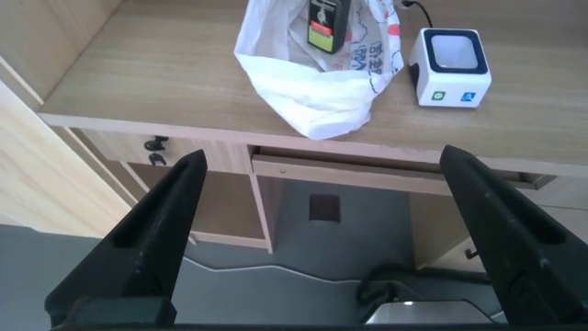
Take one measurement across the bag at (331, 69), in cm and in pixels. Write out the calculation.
True size ≈ 21.1 cm
Endpoints: (244, 69), (399, 69)
Apparent size = 399 - 244 = 155 px
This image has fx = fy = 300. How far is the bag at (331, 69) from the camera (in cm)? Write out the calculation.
Depth = focal length × true size / apparent size = 300 × 21.1 / 155 = 40.8 cm
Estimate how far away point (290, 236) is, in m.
1.077
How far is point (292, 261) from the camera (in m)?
1.029
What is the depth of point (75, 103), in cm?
46.0
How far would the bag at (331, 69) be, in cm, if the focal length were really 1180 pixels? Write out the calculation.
Depth = focal length × true size / apparent size = 1180 × 21.1 / 155 = 160.6 cm
